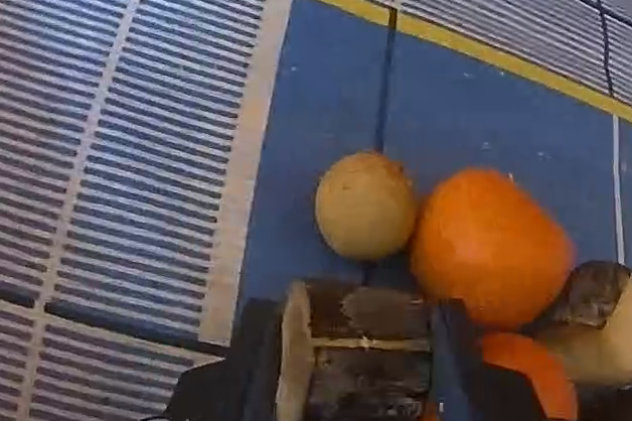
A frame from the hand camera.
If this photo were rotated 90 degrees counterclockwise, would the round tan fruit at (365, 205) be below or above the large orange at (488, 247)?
Below.
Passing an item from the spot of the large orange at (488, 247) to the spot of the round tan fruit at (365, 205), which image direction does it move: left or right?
Left.
